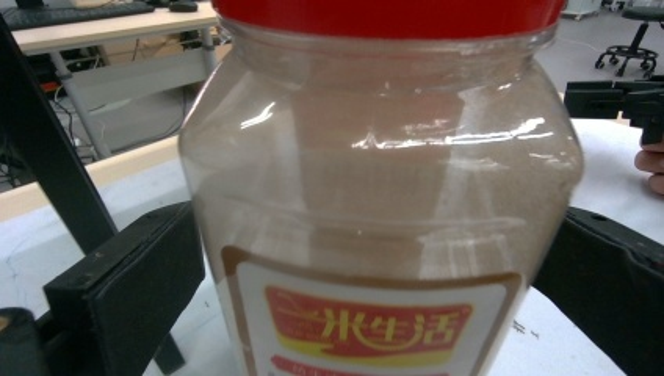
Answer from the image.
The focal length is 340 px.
Please tell me the depth of the spot at pixel (591,39) as seen from the camera. [centimetres] Round it. Approx. 317 cm.
How far into the scene is the spot at pixel (168,22), counting from the camera, in centimetres? Round it. Approx. 109 cm.
Please estimate how far the spot at pixel (591,39) lies from the spot at pixel (140,71). [centimetres] Round it. Approx. 381 cm.
The spot at pixel (77,22) and the spot at pixel (126,306): which is further from the camera? The spot at pixel (77,22).
Which is closest to the camera between the spot at pixel (140,71) and the spot at pixel (613,16)? The spot at pixel (140,71).
Camera-to-spot at pixel (456,343) range, in centimetres? Round it. Approx. 6 cm.
The spot at pixel (168,22) and the spot at pixel (126,306): distance, in centimetres? Round it. Approx. 127 cm.
need distance the spot at pixel (77,22) to the spot at pixel (456,343)
[centimetres] Round it. Approx. 142 cm.
